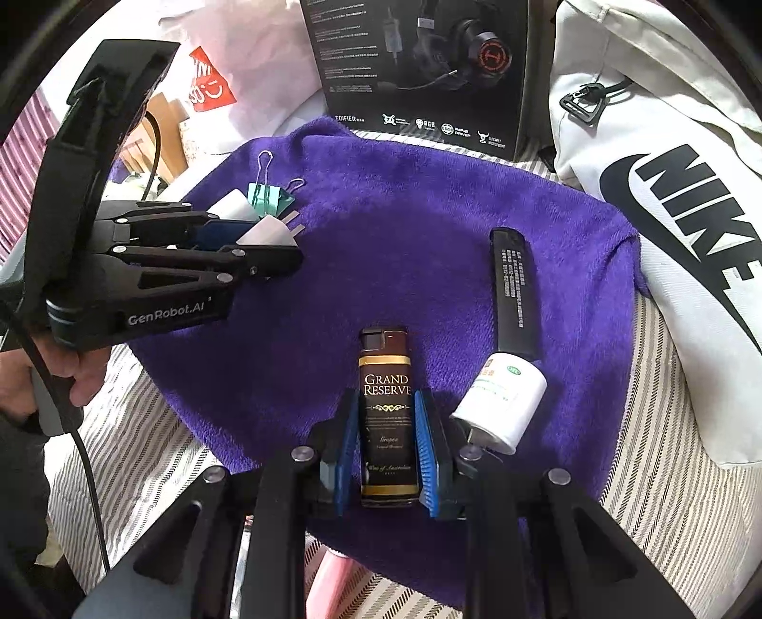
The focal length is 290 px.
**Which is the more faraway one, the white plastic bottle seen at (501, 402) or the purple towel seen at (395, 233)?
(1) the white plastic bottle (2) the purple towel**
2

